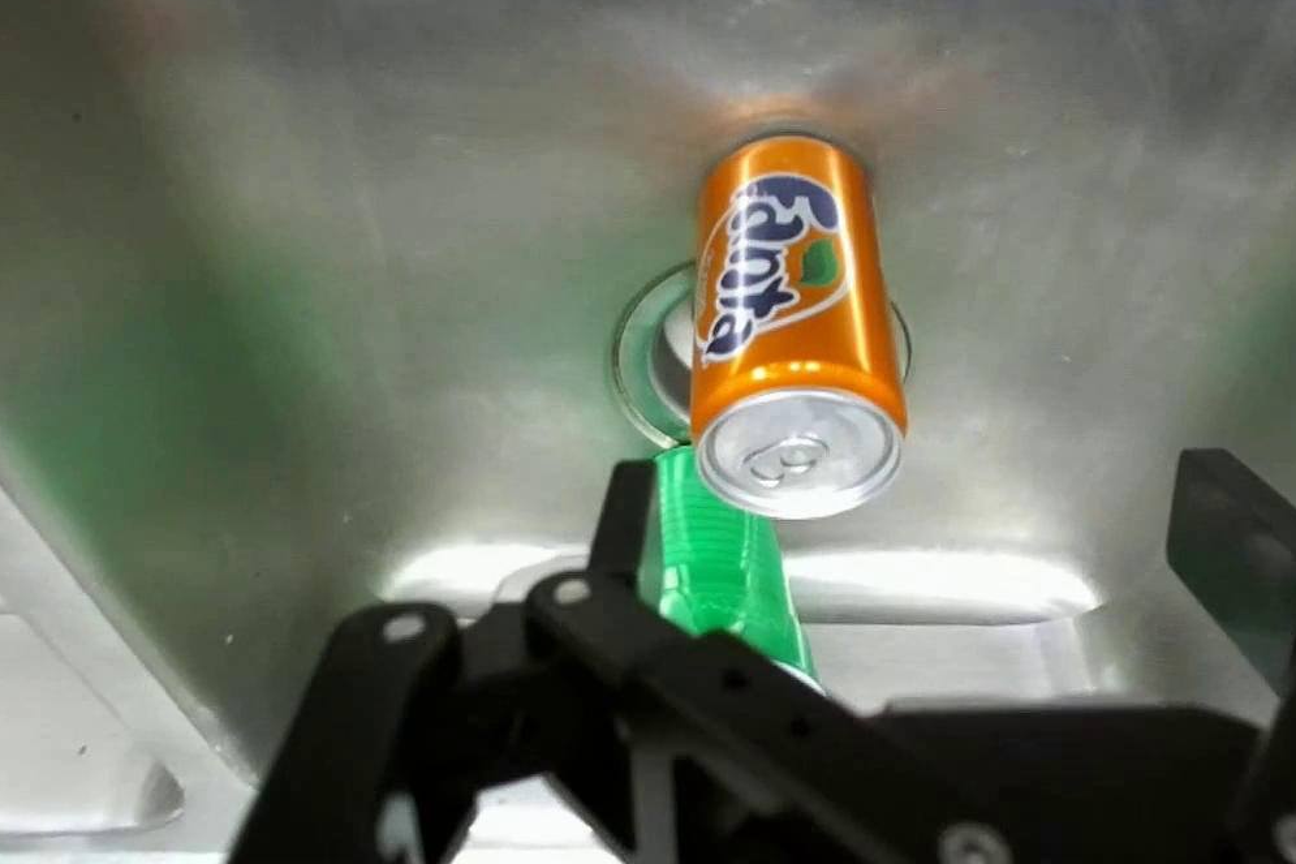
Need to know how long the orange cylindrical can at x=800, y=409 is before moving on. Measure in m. Looks like 0.115 metres.
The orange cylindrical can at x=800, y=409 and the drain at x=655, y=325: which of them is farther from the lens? The drain is deeper.
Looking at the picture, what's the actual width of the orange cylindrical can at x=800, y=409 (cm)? Approximately 5.3 centimetres.
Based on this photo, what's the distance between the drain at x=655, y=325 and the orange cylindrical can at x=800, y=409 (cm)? 13.4 centimetres or so.
